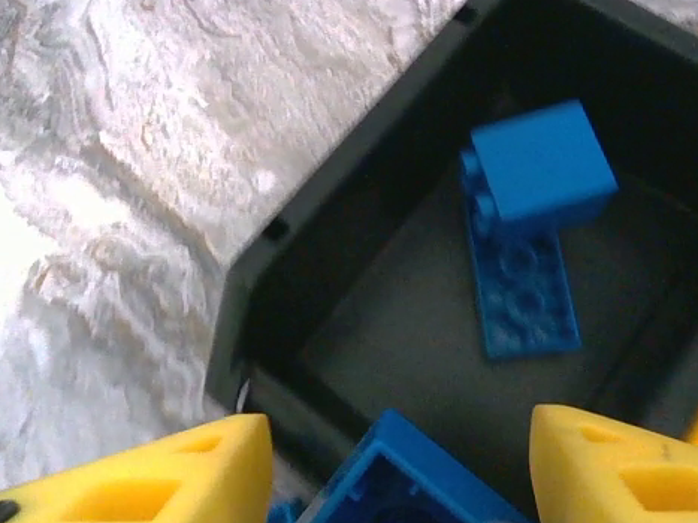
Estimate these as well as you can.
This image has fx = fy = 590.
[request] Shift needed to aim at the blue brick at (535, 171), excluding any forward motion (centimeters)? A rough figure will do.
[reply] right by 4 cm, up by 1 cm
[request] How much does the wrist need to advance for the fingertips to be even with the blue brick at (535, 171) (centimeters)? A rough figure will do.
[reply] 11 cm
